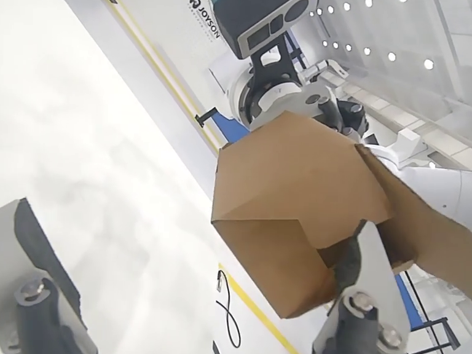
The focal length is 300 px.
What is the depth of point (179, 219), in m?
0.56
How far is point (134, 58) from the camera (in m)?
2.48
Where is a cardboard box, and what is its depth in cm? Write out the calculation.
Pixel: (295, 187)
Edge pixels: (212, 218), (433, 210)
Apparent size = √((433 - 212)² + (218 - 210)²) = 221 px
Physical size ≈ 9.3 cm
Distance from the camera = focal length · physical size / apparent size = 300 · 9.3 / 221 = 12.6 cm
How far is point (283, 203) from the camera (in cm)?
13.7
